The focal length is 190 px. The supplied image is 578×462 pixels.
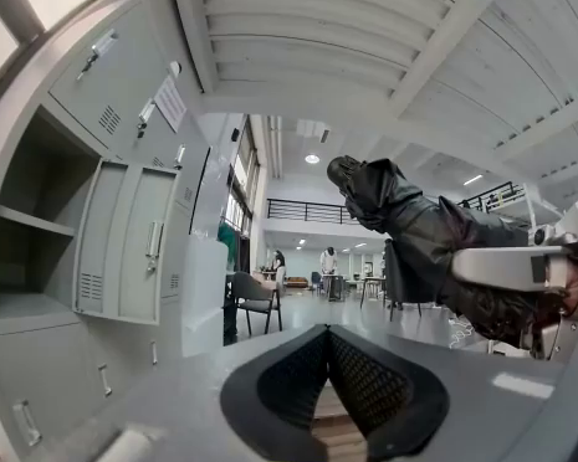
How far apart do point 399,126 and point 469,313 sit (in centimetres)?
224.3

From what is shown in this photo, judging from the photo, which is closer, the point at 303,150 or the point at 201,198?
the point at 201,198

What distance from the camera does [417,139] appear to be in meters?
1.684

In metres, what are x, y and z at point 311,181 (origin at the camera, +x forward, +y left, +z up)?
(5.276, -0.618, 1.419)

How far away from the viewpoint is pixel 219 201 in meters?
1.546

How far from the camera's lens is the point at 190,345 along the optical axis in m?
0.902

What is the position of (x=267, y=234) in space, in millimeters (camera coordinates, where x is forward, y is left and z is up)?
(5164, 578, -83)

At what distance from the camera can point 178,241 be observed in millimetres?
929

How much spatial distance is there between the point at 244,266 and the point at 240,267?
0.184 metres

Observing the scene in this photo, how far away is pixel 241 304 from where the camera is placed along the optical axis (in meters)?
2.046

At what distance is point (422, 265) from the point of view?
5.35 inches

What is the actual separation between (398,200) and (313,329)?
14.4 cm

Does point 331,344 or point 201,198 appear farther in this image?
point 201,198

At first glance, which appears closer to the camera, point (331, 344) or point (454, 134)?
point (331, 344)

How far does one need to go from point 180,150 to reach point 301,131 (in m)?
4.566

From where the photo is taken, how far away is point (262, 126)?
4761mm

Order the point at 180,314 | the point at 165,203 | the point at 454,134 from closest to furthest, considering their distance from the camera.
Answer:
the point at 165,203 < the point at 180,314 < the point at 454,134

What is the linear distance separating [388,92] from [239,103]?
1582mm

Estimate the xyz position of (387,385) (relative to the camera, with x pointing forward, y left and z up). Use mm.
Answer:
(54, -36, -61)

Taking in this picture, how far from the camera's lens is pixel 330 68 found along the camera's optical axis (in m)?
1.442

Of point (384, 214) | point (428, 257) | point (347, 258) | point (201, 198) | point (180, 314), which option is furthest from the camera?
point (347, 258)

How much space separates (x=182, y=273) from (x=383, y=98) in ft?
7.733

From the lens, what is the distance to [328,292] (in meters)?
4.267
